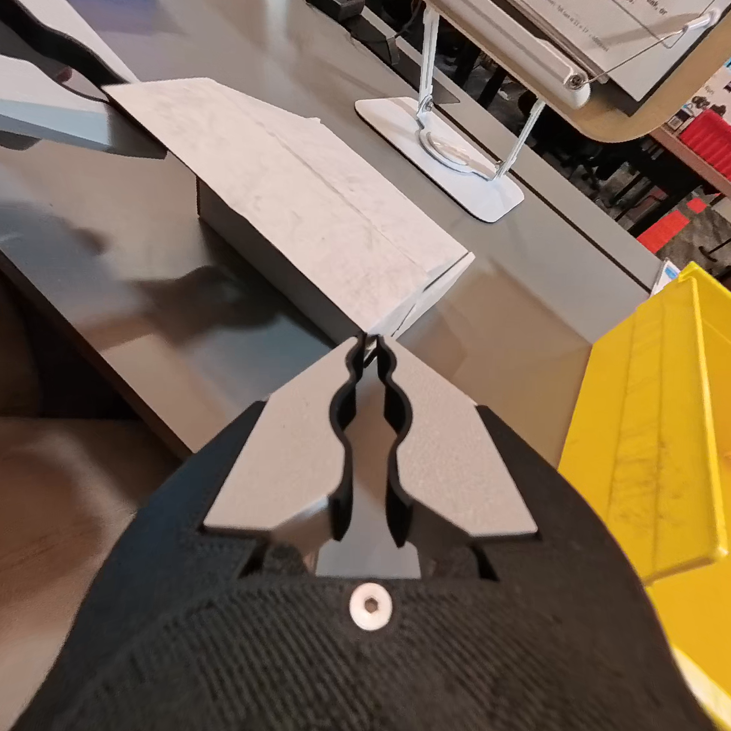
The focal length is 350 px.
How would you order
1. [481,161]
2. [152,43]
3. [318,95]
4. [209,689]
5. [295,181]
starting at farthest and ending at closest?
[481,161]
[318,95]
[152,43]
[295,181]
[209,689]

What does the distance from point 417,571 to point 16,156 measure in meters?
0.321

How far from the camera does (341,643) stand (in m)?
0.046

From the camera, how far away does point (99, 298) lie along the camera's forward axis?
0.596 ft

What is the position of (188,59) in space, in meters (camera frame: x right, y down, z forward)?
(-0.165, -0.287, 0.331)

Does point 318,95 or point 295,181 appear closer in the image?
point 295,181

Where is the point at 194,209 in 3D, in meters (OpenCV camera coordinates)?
(-0.115, -0.106, 0.239)

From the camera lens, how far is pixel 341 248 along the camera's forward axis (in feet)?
0.505

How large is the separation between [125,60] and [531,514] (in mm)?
427

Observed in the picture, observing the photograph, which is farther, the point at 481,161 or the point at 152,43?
the point at 481,161

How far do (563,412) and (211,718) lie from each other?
0.302 m

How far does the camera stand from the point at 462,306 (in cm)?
30.2

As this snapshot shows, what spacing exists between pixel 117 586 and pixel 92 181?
0.253 meters

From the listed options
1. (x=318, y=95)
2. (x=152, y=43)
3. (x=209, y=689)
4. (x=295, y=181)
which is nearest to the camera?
(x=209, y=689)

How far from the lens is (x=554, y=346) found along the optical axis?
1.072 ft

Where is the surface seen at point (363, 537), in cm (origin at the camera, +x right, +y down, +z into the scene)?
(0.0, 8.5, 17.0)

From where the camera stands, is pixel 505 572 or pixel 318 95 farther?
pixel 318 95

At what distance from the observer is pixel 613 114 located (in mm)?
290

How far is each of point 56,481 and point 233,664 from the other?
22.6 centimetres

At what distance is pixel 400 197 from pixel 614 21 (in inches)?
9.12

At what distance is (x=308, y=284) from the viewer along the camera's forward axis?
0.204 meters

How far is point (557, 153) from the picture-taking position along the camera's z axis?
1.999 metres

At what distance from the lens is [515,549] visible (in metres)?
0.060
